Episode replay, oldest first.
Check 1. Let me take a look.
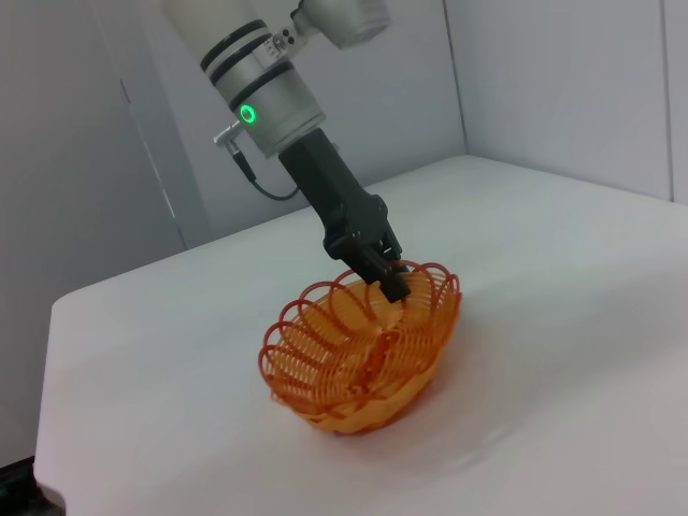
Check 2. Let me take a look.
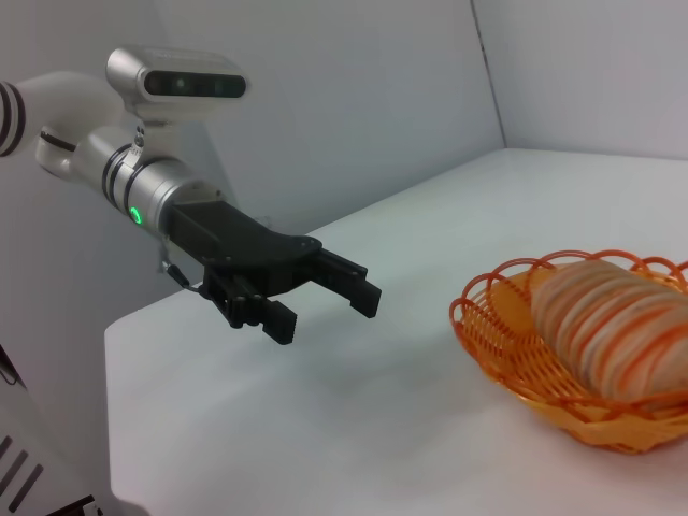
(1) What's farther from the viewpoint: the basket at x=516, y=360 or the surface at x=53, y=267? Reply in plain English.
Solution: That would be the surface at x=53, y=267.
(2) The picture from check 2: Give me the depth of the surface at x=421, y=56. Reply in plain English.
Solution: About 90.8 centimeters.
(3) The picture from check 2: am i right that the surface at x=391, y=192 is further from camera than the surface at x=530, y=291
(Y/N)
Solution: Y.
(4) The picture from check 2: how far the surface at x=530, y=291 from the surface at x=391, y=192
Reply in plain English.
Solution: I get 53.1 centimeters.
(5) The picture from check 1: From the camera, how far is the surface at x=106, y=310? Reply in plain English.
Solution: The camera is 71.8 centimeters from the surface at x=106, y=310.
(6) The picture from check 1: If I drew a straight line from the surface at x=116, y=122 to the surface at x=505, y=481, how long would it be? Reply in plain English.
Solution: 99.4 centimeters
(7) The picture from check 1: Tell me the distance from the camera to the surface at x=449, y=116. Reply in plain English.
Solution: Somewhere near 96.6 centimeters.
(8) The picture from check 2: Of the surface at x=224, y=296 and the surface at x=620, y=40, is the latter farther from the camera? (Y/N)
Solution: Y.
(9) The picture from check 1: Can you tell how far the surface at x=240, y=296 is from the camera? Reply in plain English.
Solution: It's about 66.2 centimeters away.
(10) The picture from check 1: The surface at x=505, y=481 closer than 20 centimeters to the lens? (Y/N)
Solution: N.
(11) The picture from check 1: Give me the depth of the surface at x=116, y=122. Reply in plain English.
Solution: Looks like 113.3 centimeters.
